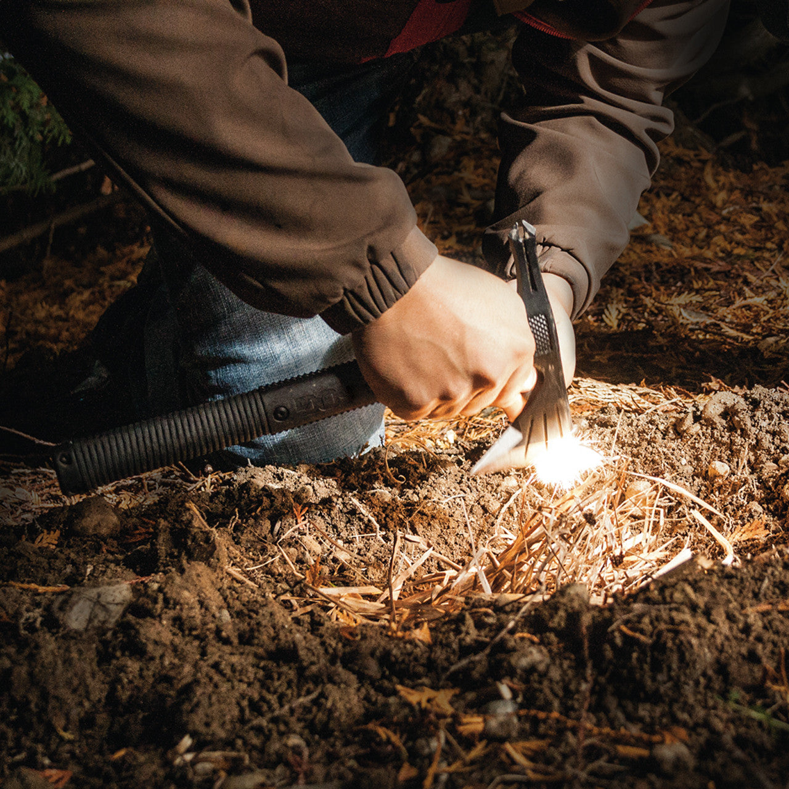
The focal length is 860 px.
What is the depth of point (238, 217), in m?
0.427
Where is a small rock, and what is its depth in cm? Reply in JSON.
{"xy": [95, 606], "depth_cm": 42.7}
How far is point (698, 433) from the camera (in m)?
0.565
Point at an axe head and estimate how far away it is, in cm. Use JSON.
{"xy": [547, 365], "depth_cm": 51.3}
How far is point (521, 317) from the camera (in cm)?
49.7
